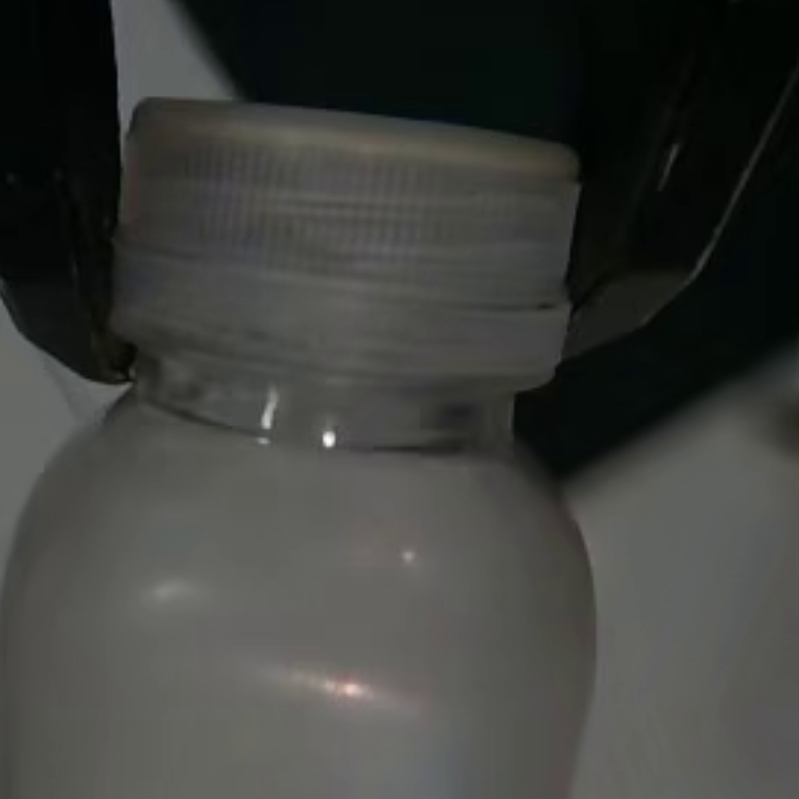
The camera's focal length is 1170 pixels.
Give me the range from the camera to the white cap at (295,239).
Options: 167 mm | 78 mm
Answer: 78 mm
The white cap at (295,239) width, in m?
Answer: 0.018 m.
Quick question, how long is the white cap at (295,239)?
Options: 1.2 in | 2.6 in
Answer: 1.2 in
